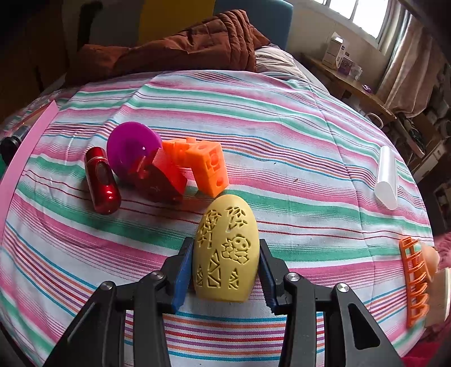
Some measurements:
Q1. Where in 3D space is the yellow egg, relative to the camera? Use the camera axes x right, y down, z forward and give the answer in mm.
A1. (1, 32, 93)

